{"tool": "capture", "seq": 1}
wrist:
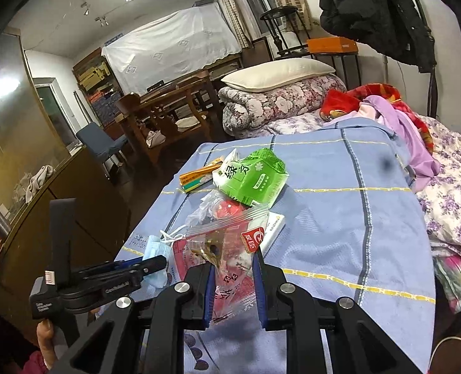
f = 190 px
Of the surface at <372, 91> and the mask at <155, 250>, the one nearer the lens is the mask at <155, 250>.
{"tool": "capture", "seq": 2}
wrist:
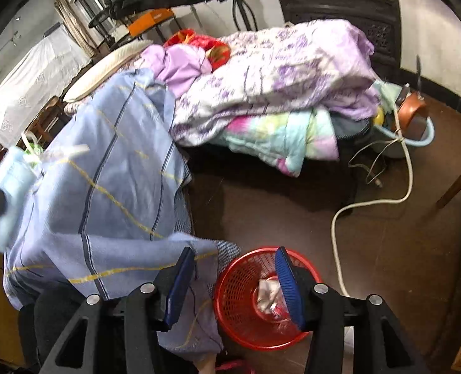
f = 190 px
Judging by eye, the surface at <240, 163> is 74.8 cm from the camera.
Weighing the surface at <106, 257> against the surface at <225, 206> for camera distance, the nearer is the surface at <106, 257>.
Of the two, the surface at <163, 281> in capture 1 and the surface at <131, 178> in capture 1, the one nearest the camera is the surface at <163, 281> in capture 1.
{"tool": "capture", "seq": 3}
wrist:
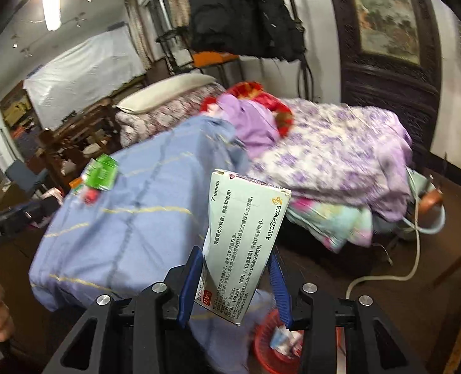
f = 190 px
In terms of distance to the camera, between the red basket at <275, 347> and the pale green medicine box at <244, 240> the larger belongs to the red basket.
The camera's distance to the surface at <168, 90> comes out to 117.4 cm.
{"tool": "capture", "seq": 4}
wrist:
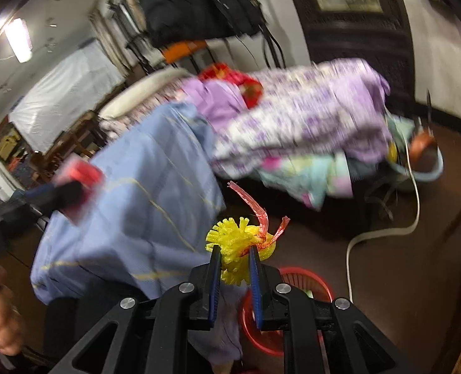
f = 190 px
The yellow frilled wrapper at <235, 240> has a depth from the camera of 11.8 cm.
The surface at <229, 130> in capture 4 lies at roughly 57.5 cm from the camera.
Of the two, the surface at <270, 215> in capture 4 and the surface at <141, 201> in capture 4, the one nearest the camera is the surface at <141, 201> in capture 4.
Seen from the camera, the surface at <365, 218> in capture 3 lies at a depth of 38.5 cm.
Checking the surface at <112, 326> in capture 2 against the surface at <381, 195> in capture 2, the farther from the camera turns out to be the surface at <381, 195> in capture 2.
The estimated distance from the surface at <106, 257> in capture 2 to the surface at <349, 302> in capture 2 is 22.3 cm.
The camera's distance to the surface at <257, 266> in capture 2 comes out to 41.1 cm.
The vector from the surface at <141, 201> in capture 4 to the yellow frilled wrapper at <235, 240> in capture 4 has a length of 21.5 cm.
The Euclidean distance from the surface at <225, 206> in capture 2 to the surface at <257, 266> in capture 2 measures 29.4 cm.
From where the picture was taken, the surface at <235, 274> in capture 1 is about 13.2 cm away.
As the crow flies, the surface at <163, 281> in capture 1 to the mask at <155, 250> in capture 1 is 4.6 cm.
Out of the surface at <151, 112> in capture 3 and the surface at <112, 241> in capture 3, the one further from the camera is the surface at <151, 112> in capture 3.
